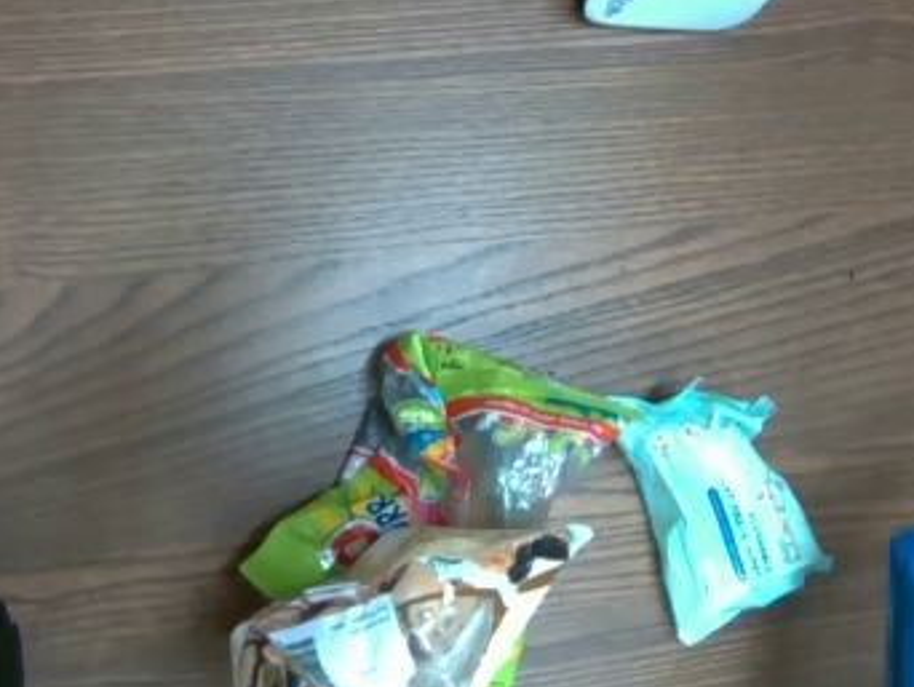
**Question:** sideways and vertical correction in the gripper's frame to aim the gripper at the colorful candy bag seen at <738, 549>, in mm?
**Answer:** Right by 124 mm and down by 186 mm

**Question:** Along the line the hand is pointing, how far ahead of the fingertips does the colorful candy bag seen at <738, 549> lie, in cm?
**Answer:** 24.2 cm

